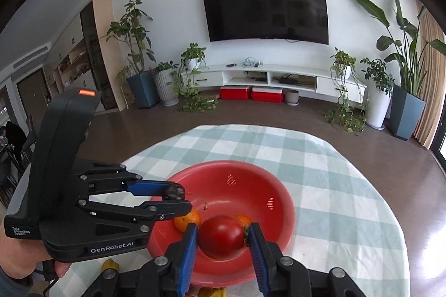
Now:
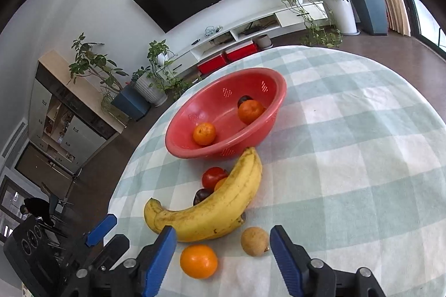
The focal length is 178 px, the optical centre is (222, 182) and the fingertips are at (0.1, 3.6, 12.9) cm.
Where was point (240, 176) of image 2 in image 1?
out of view
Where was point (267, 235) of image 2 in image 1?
out of view
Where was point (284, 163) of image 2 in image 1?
out of view
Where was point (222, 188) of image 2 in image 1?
out of view
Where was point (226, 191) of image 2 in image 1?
out of view
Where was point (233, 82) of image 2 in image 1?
[242, 174]
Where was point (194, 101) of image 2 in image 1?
[194, 173]
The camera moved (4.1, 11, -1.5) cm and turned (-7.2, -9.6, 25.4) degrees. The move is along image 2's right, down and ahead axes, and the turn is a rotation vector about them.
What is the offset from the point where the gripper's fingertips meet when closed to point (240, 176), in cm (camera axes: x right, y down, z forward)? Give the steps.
Match in image 1: out of view, so can't triangulate
Depth ≈ 15.4 cm
Right of the camera = (x - centre x) * depth / focal length = (240 - 222) * 15.4 / 178 = 1.6 cm
Down from the camera = (y - centre y) * depth / focal length = (176 - 182) * 15.4 / 178 = -0.5 cm
From the fingertips = (right, down, depth) - fingertips = (1.6, -0.5, 15.4) - (0.1, 3.6, 12.9) = (1.5, -4.1, 2.5) cm
Between the fingers? no
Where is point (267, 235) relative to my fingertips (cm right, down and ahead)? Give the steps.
Match in image 1: out of view, so can't triangulate
Depth ≈ 15.6 cm
Right of the camera ≈ 4.1 cm
Down from the camera ≈ 4.8 cm
From the fingertips = (right, down, depth) - fingertips = (4.1, 4.8, 15.6) - (0.1, 3.6, 12.9) = (4.0, 1.2, 2.7) cm
Between the fingers? no
